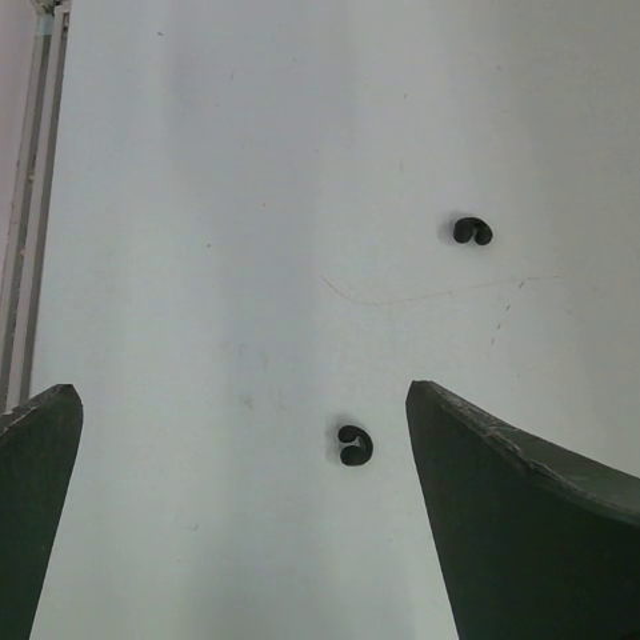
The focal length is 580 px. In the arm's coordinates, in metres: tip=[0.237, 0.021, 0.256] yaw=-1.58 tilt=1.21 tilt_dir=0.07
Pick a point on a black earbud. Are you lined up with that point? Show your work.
Black earbud: at (355, 454)
Where the gripper would land, going straight down: (326, 471)
Offset right in the image ≈ 0.020 m
Offset up in the image ≈ 0.010 m
Image right, in the arm's axes = (cos(yaw), sin(yaw)) = (cos(-1.58), sin(-1.58)) = (-0.009, -1.000)
Image up, in the arm's axes = (-sin(yaw), cos(yaw)) = (1.000, -0.009)
Move = offset right · image right + offset up · image up = 0.020 · (-0.009, -1.000) + 0.010 · (1.000, -0.009) = (0.010, -0.020) m
Goal = tip + move = (0.237, 0.021) + (0.010, -0.020) = (0.247, 0.001) m
Length of the move = √(0.010² + (-0.020)²) = 0.022 m
Lined up (within 0.02 m)? 0.022 ≥ 0.02, so no
